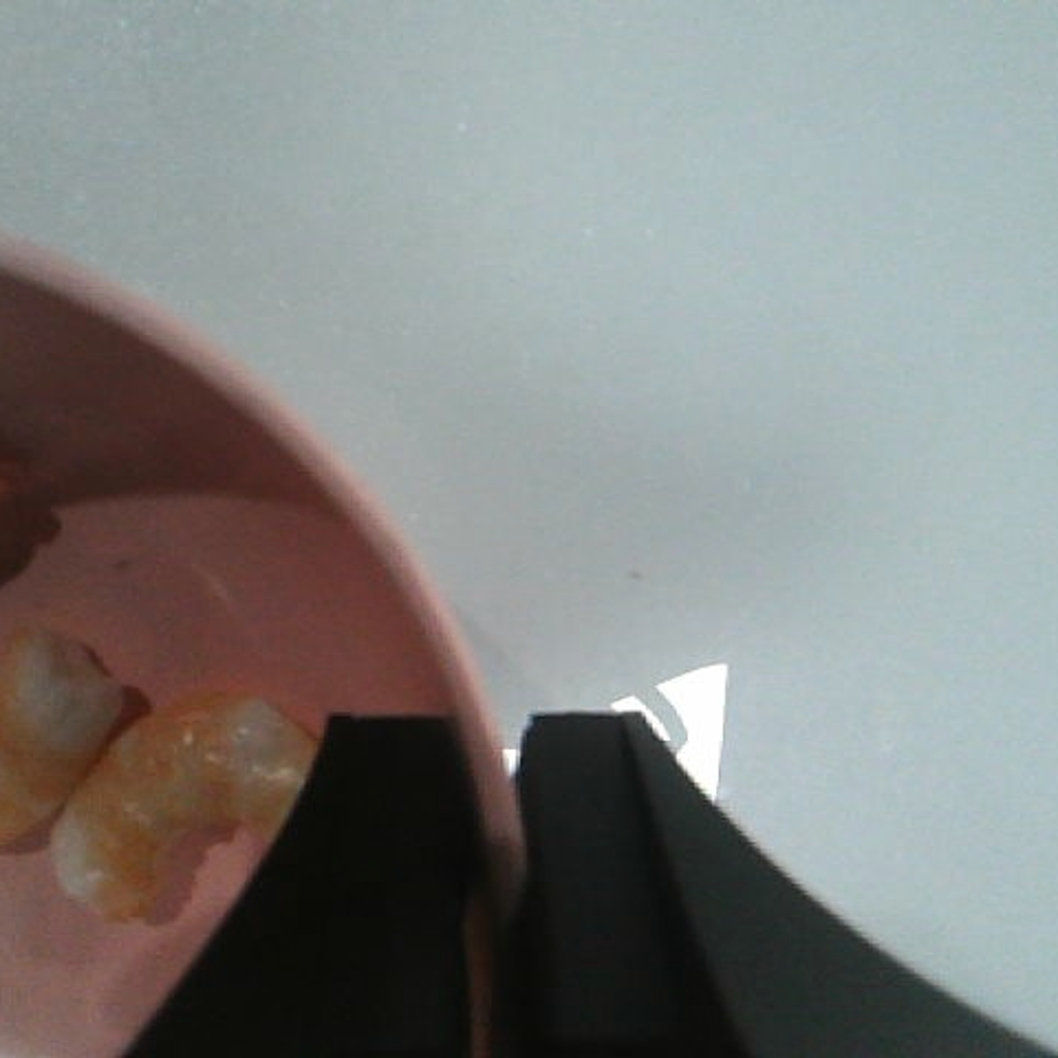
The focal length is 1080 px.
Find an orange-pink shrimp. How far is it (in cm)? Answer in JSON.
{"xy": [217, 759], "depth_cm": 15.2}
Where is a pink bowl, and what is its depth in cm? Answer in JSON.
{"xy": [217, 556], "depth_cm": 15.7}
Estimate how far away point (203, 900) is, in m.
0.159
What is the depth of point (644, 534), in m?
0.162
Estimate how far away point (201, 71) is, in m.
0.150
